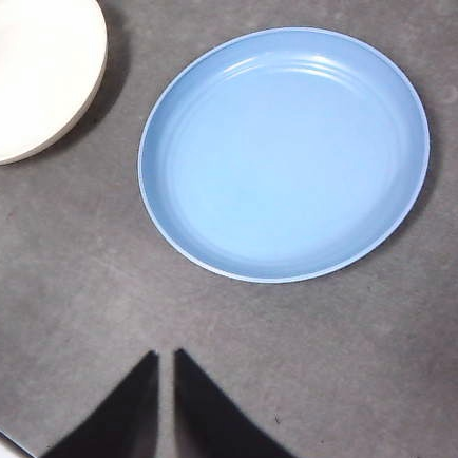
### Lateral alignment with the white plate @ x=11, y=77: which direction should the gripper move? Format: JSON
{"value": "left"}

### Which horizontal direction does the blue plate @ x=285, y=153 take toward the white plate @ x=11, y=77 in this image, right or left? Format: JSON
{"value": "left"}

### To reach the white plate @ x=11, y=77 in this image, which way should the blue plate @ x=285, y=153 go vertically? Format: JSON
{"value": "up"}

